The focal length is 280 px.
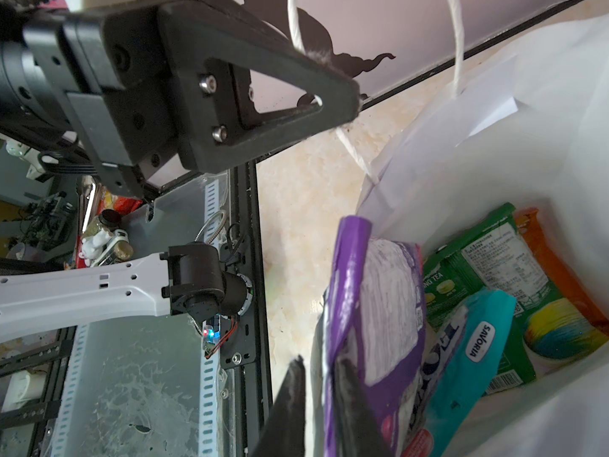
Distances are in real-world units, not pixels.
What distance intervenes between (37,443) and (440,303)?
80.9 cm

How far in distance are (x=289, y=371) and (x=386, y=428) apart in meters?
0.04

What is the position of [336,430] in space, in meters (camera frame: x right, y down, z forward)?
(0.009, 0.049, 0.076)

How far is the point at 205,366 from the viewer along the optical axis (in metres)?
0.49

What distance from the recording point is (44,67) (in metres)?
0.10

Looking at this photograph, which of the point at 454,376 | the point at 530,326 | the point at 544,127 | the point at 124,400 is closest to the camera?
the point at 544,127

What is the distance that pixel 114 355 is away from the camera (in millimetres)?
596

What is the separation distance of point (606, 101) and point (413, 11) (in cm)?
40.6

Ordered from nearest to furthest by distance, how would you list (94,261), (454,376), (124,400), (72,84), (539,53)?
(72,84) < (539,53) < (454,376) < (124,400) < (94,261)

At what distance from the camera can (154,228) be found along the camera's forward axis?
67.5cm

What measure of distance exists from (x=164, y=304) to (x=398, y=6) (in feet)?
1.73

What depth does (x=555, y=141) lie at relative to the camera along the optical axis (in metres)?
0.17

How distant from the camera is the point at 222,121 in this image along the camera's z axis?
132mm

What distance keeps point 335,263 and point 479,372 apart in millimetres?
149

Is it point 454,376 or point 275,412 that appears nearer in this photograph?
point 275,412

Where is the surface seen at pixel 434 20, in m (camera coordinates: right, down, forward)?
(0.218, -0.328, 0.447)

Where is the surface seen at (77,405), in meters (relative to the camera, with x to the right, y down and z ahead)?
(-0.440, 0.321, 0.597)

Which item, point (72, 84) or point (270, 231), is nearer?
point (72, 84)

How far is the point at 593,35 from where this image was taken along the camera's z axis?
0.388 feet

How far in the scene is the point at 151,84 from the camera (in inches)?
4.57

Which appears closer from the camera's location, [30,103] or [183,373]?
[30,103]

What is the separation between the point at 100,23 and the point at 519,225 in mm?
334

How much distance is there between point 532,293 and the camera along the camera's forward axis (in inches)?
10.40
